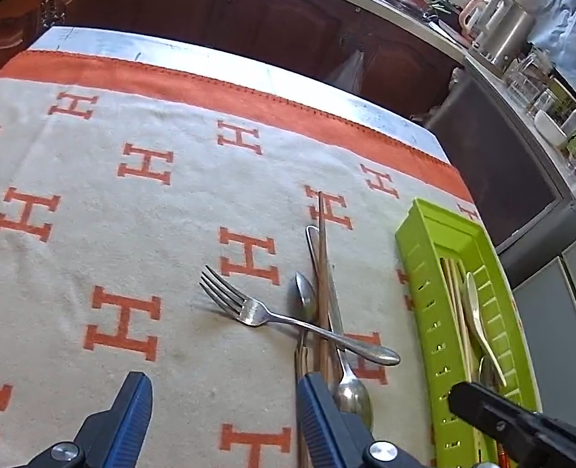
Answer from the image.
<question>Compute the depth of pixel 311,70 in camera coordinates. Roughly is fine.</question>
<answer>109 cm</answer>
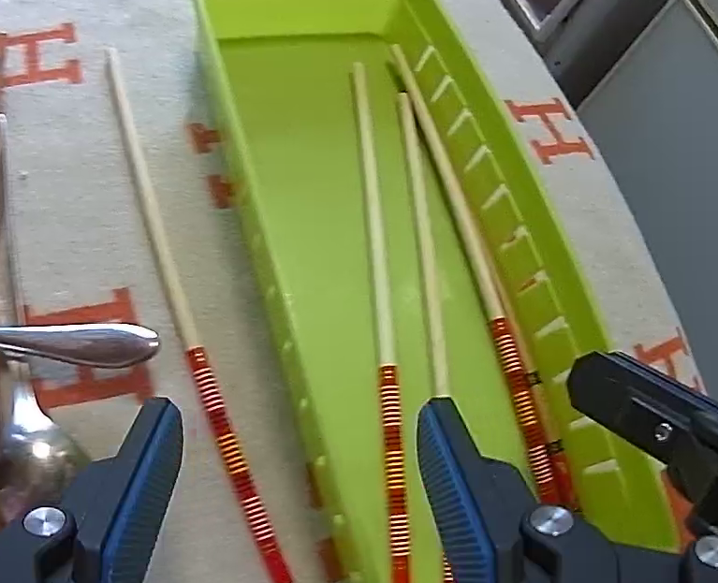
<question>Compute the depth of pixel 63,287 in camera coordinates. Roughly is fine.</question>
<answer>19 cm</answer>
